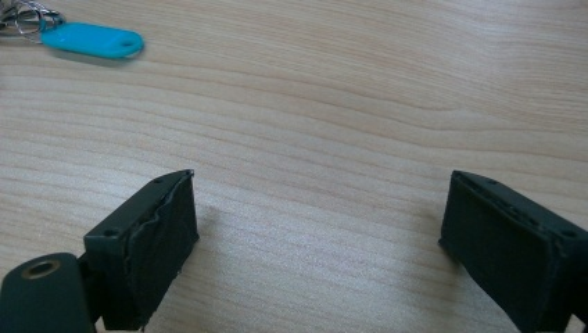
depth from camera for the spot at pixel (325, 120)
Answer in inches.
approximately 5 inches
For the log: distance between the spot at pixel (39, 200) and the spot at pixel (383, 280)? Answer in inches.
approximately 5 inches
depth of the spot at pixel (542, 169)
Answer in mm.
approximately 113 millimeters
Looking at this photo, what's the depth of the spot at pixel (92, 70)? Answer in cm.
approximately 14 centimeters
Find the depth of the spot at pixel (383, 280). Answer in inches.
approximately 4 inches
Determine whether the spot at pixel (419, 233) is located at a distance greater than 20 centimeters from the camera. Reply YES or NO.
NO
